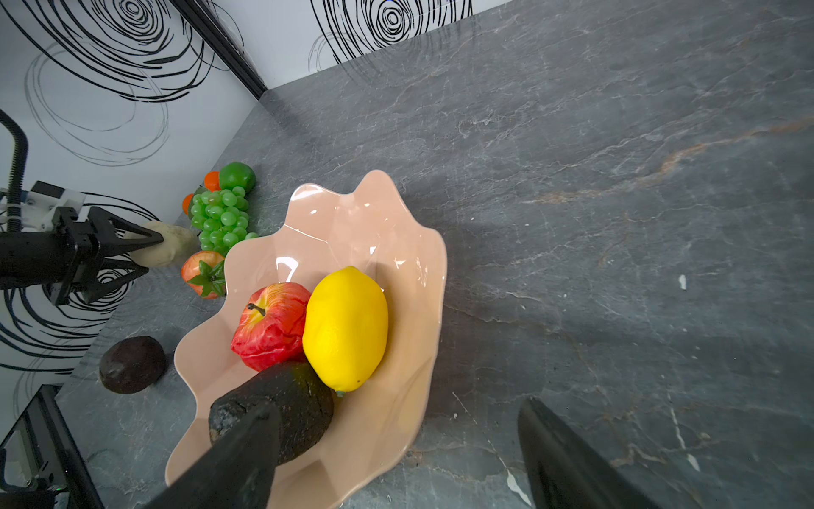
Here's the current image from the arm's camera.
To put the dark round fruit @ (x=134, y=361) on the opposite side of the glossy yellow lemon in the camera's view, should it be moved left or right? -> right
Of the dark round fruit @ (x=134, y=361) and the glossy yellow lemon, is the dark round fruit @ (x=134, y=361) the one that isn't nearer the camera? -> yes
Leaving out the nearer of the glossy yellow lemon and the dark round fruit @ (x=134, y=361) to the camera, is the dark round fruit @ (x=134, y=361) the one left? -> yes
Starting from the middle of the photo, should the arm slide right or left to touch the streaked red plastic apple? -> left
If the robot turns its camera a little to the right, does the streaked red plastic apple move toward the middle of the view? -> no
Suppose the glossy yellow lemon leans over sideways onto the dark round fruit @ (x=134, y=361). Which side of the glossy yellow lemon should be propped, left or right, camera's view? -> left
